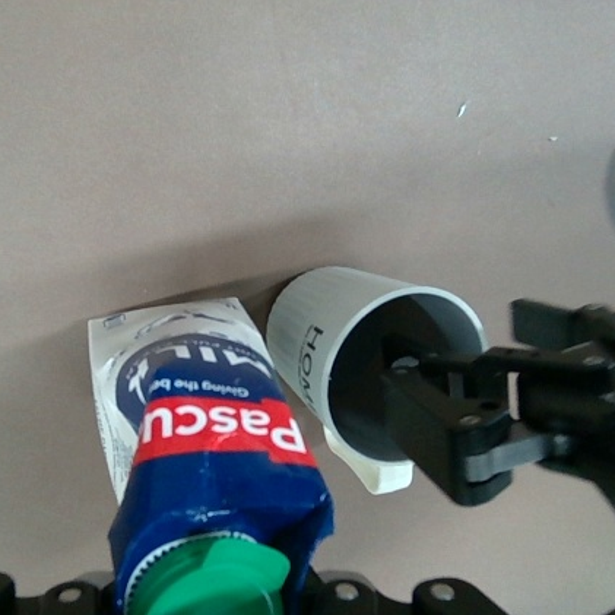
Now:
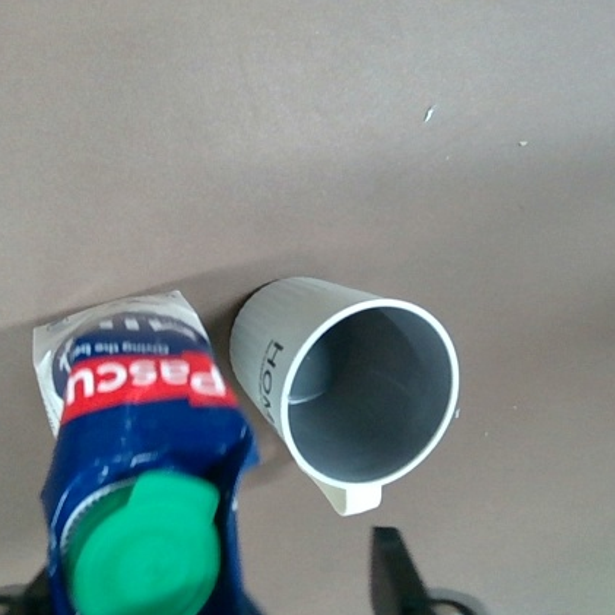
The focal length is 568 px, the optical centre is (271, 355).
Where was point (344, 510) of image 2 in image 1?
[375, 489]
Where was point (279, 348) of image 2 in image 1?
[319, 332]
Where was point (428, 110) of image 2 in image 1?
[461, 106]
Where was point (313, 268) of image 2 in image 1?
[347, 258]
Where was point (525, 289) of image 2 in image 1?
[551, 281]
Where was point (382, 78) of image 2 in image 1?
[417, 74]
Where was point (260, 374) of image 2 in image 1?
[300, 357]
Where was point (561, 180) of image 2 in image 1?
[590, 174]
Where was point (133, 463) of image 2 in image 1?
moved
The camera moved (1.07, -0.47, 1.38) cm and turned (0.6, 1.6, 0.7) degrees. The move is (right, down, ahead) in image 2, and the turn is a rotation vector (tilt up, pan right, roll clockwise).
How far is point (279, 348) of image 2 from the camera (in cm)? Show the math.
Match in image 1: (319, 332)
Lens distortion: small
With the camera's turn undone = (319, 332) rotated by (-0.6, -1.6, -0.7) degrees = (303, 338)
Disparity in x = 303 - 279 = 24 px
Pixels from centre = 303 - 271 = 32 px
Depth = (focal length * move right - pixels from centre * move ahead) / disparity = (568 * 1.07 - 32 * 1.38) / 24 = (607.76 - 44.16) / 24 = 563.6 / 24 = 23.5 cm
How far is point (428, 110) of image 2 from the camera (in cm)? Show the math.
Match in image 1: (461, 106)
Lens distortion: small
With the camera's turn undone = (461, 106) rotated by (-0.6, -1.6, -0.7) degrees = (440, 113)
Disparity in x = 440 - 428 = 12 px
Pixels from centre = 440 - 271 = 169 px
Depth = (focal length * move right - pixels from centre * move ahead) / disparity = (568 * 1.07 - 169 * 1.38) / 12 = (607.76 - 233.22) / 12 = 374.54 / 12 = 31.2 cm
